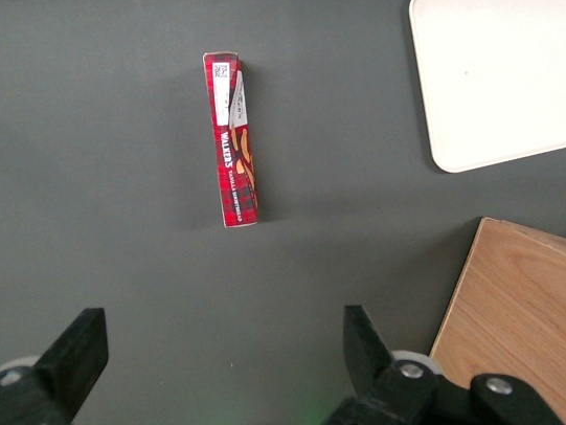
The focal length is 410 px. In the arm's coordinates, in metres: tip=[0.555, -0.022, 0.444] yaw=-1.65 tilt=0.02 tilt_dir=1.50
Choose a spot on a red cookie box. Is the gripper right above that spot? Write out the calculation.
Red cookie box: pixel (233, 138)
Going straight down, the gripper lands at: (245, 176)
Offset right in the image: about -0.015 m
Offset up in the image: about 0.045 m
Image right, in the arm's axes = (cos(yaw), sin(yaw)) = (cos(-1.65), sin(-1.65)) = (-0.079, -0.997)
Image up, in the arm's axes = (-sin(yaw), cos(yaw)) = (0.997, -0.079)
Move = offset right * image right + offset up * image up = -0.015 * (-0.079, -0.997) + 0.045 * (0.997, -0.079) = (0.046, 0.011) m
New position = tip + move = (0.555, -0.022) + (0.046, 0.011) = (0.601, -0.011) m
Length of the move = sqrt(0.046^2 + 0.011^2) = 0.047 m
Lined up (within 0.02 m)? 0.047 >= 0.02, so no
